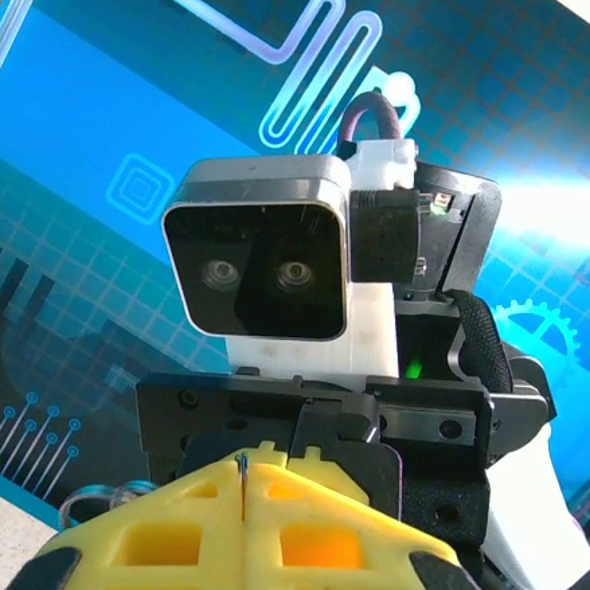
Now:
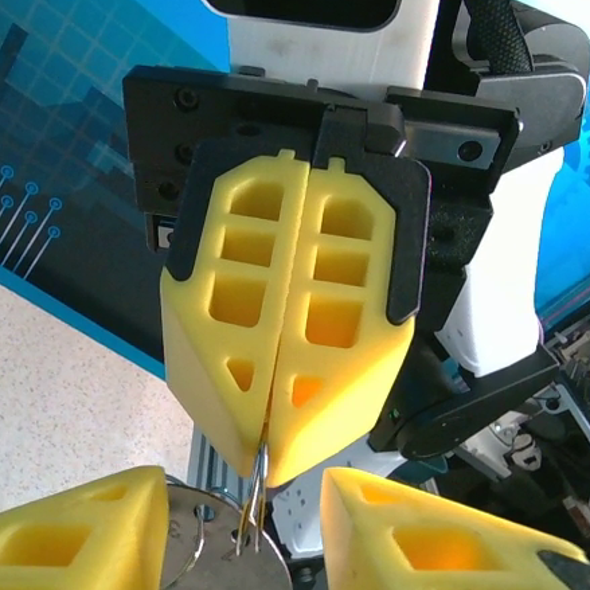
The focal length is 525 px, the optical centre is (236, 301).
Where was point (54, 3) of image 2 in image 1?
[77, 257]
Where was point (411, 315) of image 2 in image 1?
moved
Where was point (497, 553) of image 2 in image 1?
on the gripper
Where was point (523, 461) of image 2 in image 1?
out of view
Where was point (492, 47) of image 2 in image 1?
moved
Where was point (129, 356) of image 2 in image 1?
hidden
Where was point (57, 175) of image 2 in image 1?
[76, 398]
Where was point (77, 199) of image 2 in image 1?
[94, 419]
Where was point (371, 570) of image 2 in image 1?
on the gripper
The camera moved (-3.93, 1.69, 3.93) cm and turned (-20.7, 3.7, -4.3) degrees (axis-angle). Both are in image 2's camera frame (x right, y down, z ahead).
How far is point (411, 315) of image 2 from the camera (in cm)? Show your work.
Match in image 1: it moved, so can't triangulate
Depth ≈ 9.9 cm
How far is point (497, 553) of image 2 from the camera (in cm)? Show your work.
Match in image 1: it moves with the camera, so can't triangulate
Depth ≈ 6.2 cm
